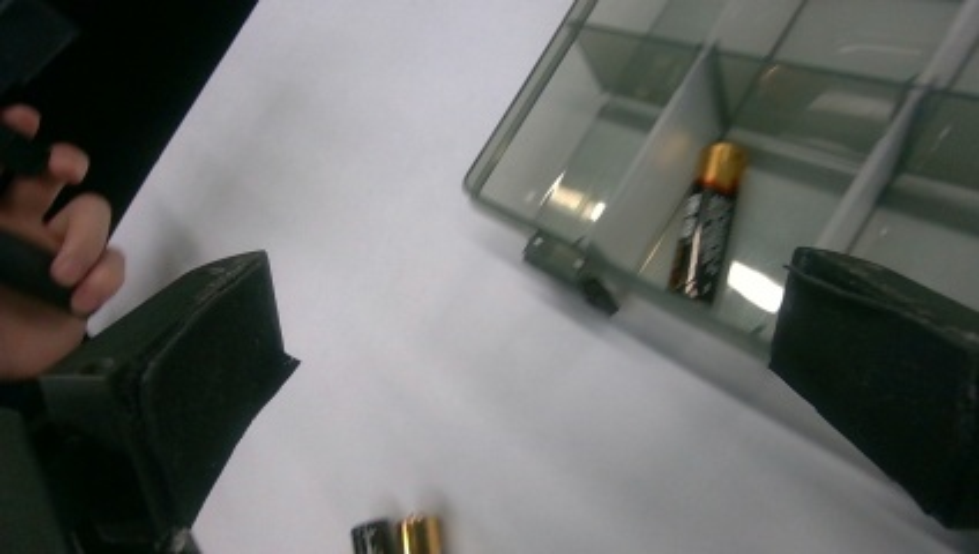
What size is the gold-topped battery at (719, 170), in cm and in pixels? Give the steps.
Actual size ≈ 1.4 cm
Edges: (713, 187), (729, 144)
Apparent size = sqrt((729 - 713)^2 + (187 - 144)^2) = 46 px
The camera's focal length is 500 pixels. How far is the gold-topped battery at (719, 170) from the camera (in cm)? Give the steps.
Depth = focal length * actual size / apparent size = 500 * 1.4 / 46 = 15.2 cm
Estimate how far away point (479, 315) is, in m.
0.19
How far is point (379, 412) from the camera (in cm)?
20.3
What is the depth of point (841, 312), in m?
0.07
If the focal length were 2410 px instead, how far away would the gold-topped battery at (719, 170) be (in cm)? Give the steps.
Depth = focal length * actual size / apparent size = 2410 * 1.4 / 46 = 73.3 cm
